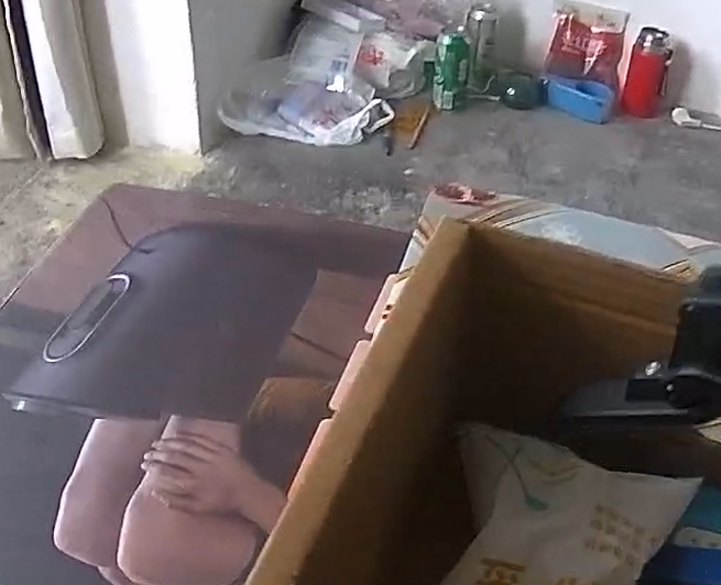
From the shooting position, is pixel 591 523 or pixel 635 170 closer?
pixel 591 523

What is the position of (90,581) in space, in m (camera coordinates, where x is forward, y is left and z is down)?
(0.325, 0.117, 0.119)

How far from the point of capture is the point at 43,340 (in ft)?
1.456

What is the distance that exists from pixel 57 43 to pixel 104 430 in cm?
119.5

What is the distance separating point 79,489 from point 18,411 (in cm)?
6.8

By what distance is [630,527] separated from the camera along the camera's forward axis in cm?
26.5

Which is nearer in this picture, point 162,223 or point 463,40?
point 162,223

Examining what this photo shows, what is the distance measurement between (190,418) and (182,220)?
6.98 inches

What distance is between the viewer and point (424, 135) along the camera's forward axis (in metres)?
1.537

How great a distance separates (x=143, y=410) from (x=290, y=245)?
0.154m

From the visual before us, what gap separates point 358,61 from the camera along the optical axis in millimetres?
1543

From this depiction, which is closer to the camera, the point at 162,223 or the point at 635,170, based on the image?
the point at 162,223

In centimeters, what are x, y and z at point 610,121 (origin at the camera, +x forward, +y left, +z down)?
(159.2, -49.2, -35.7)

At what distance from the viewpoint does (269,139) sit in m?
1.563

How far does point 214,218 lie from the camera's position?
21.06 inches

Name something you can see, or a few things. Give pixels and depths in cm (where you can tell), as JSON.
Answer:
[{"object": "soft white plastic pouch", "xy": [544, 560], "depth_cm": 25.5}, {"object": "open box", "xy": [390, 450]}, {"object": "glossy printed panel", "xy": [48, 527], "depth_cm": 34.6}]

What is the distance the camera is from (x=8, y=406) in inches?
15.90

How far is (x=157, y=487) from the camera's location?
0.365 m
